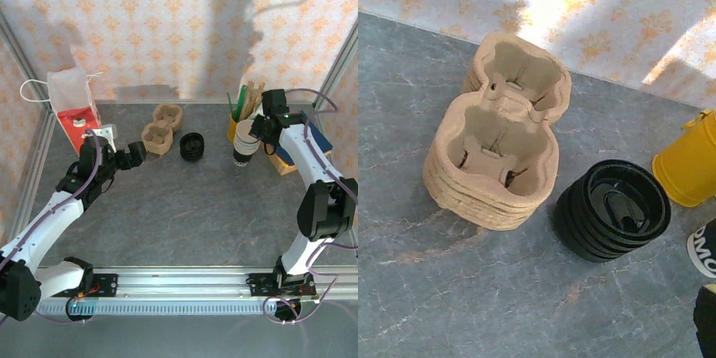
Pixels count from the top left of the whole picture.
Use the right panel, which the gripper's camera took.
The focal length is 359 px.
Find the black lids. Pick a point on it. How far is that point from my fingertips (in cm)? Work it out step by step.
Where the fingertips would meet: pixel (518, 305), depth: about 9.4 cm
Black lids: pixel (613, 210), depth: about 34.8 cm
Ahead = object depth - fingertip depth = 34.8 - 9.4 = 25.4 cm
Right of the fingertips: about 9.7 cm
Down from the fingertips: about 0.2 cm
Distance = sqrt(ahead^2 + right^2 + down^2) = sqrt(25.4^2 + 9.7^2 + 0.2^2) = 27.2 cm
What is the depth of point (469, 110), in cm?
32.1
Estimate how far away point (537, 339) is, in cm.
31.9
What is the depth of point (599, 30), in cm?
54.1
